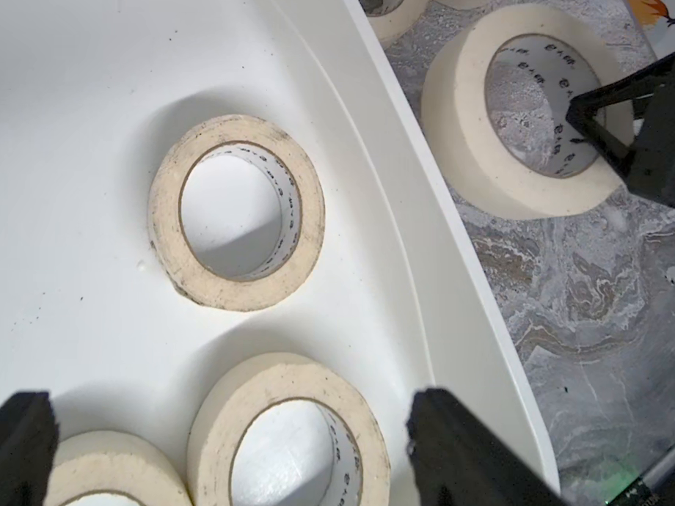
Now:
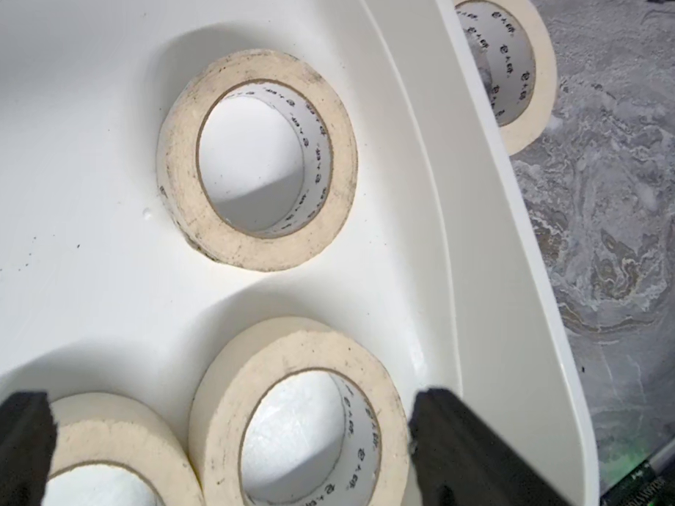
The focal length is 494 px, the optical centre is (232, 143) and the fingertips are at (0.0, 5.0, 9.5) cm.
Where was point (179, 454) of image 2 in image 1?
[175, 483]
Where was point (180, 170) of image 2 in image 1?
[165, 226]
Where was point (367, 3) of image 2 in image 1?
[324, 66]
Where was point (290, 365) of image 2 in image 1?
[272, 396]
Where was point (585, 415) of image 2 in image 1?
[543, 431]
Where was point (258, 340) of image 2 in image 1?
[243, 375]
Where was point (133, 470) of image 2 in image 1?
[134, 498]
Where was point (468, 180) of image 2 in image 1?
[421, 217]
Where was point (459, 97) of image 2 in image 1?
[405, 145]
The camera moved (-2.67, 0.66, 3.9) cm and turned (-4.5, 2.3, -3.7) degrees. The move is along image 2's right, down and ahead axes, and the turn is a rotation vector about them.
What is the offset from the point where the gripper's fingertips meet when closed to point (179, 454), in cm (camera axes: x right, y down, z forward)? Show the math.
Match in image 1: (175, 483)
Lens distortion: small
Corrected for the turn = (175, 483) rotated by (4.5, -2.3, 3.7) degrees = (138, 426)
Parallax in x = 138 - 179 = -41 px
Pixels from centre = 138 - 232 = -94 px
Depth = (focal length * move right - pixels from centre * move ahead) / parallax = (494 * (-2.67) - (-94) * 3.9) / (-41) = (-1318.98 - (-366.6)) / (-41) = -952.38 / (-41) = 23.2 cm
Right of the camera: about -2.5 cm
Down from the camera: about 13.7 cm
From the fingertips = (right, down, depth) - fingertips = (-2.5, 13.7, 23.2) - (0.0, 5.0, 9.5) = (-2.5, 8.7, 13.7) cm
Between the fingers? no
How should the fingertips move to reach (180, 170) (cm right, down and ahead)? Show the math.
Match in image 1: (165, 226)
Lens distortion: small
Corrected for the turn = (165, 226) rotated by (4.5, -2.3, 3.7) degrees = (141, 182)
Parallax in x = 141 - 180 = -39 px
Pixels from centre = 141 - 232 = -91 px
Depth = (focal length * move right - pixels from centre * move ahead) / parallax = (494 * (-2.67) - (-91) * 3.9) / (-39) = (-1318.98 - (-354.9)) / (-39) = -964.08 / (-39) = 24.7 cm
Right of the camera = (x - centre x) * depth / focal length = (180 - 232) * 24.7 / 494 = -2.6 cm
Down from the camera = (y - centre y) * depth / focal length = (170 - 143) * 24.7 / 494 = 1.3 cm
From the fingertips = (right, down, depth) - fingertips = (-2.6, 1.3, 24.7) - (0.0, 5.0, 9.5) = (-2.6, -3.7, 15.2) cm
Between the fingers? no
